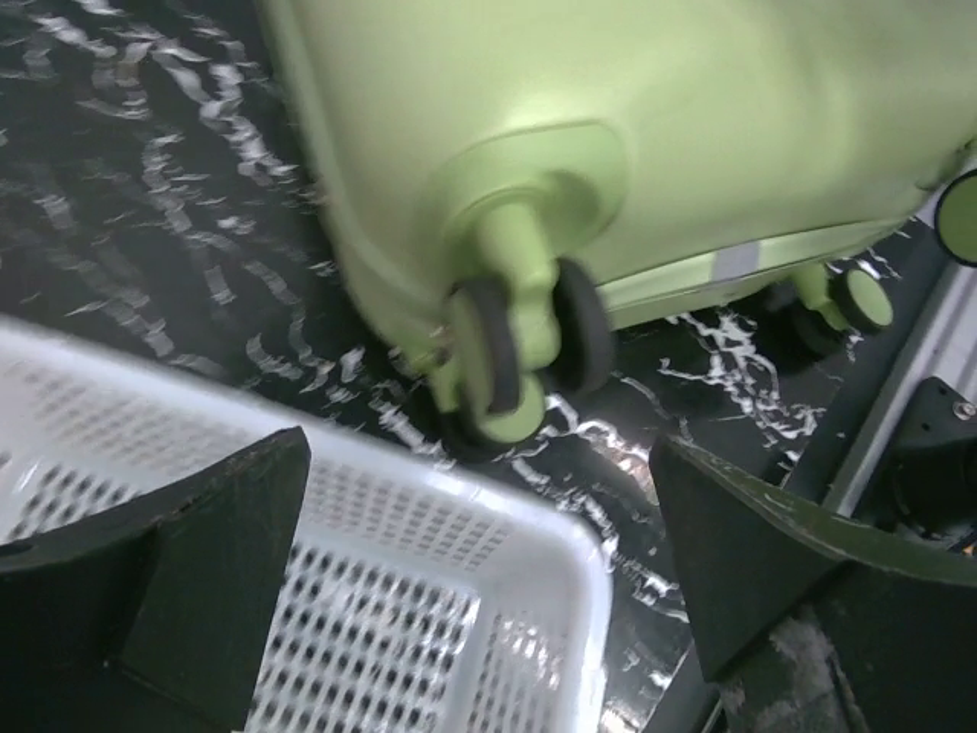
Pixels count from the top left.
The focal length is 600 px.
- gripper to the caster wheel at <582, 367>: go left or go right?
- Right!
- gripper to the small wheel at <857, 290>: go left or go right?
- Right!
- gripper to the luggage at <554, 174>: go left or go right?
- Right!
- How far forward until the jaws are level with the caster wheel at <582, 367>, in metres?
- Around 0.064 m to go.
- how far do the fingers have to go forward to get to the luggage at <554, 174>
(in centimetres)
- About 10.9 cm along the axis.
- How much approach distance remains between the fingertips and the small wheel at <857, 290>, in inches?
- 9.6 in forward.
